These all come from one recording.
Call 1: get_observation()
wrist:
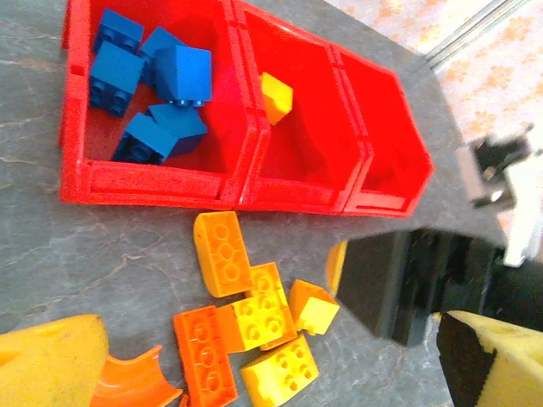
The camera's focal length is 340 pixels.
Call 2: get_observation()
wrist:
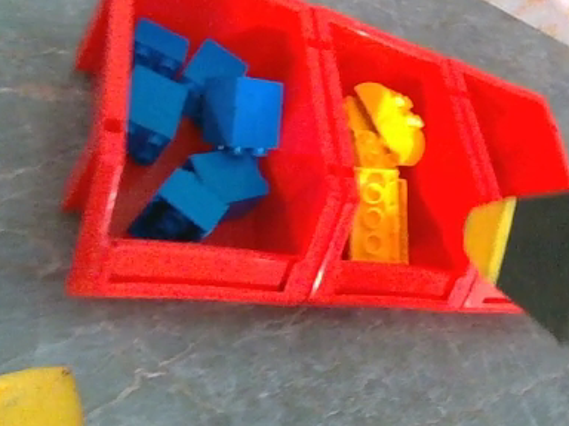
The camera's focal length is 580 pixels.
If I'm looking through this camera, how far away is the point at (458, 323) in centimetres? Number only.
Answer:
41.8
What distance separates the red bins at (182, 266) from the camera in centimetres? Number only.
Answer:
28.6
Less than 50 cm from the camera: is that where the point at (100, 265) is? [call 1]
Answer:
yes
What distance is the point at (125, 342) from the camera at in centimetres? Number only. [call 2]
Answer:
29.7
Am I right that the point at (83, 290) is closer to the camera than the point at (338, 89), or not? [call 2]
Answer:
yes
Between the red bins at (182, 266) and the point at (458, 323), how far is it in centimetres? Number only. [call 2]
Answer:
22.6
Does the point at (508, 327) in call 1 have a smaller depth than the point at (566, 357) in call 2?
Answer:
yes
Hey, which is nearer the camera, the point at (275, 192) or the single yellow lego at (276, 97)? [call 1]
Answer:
point at (275, 192)
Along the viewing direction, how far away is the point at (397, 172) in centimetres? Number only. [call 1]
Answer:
41.5
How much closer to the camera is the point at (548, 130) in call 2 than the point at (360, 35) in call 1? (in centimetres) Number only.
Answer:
16.7
